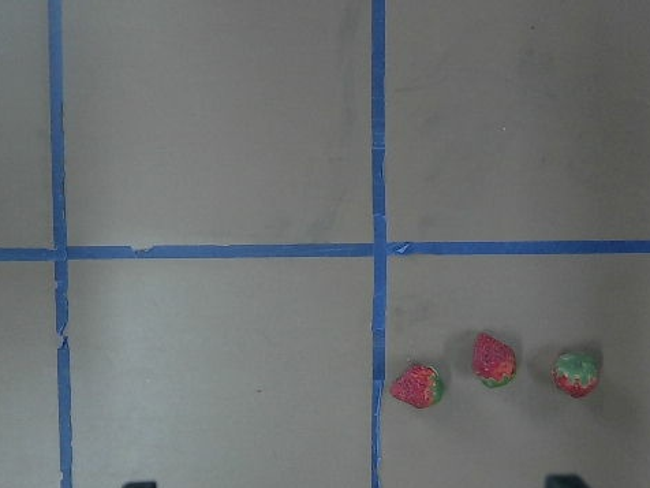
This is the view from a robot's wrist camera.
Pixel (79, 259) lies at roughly 47 centimetres from the camera.
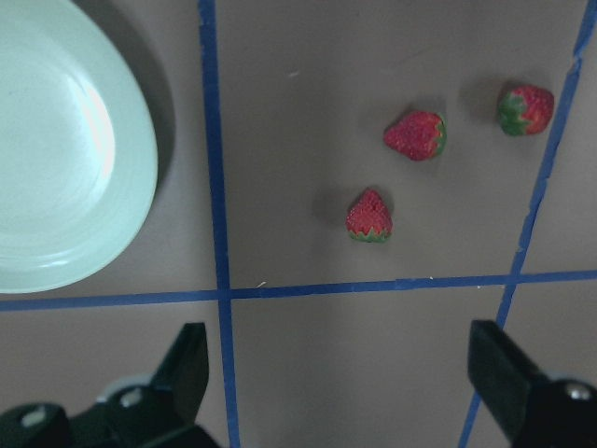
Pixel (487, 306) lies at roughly 37 centimetres from the camera.
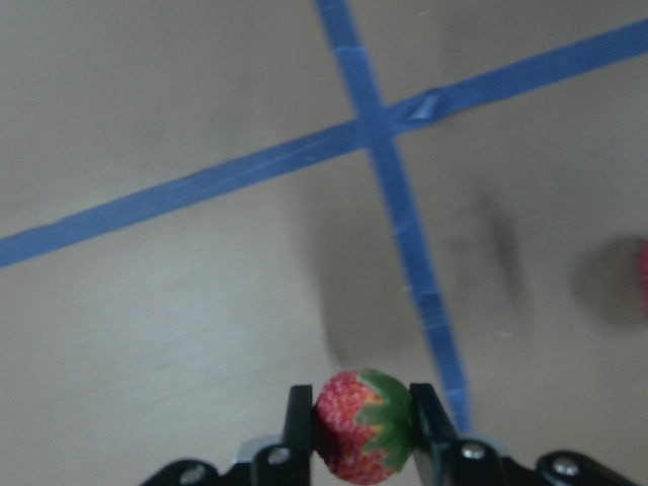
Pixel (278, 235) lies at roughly 17 centimetres from the camera.
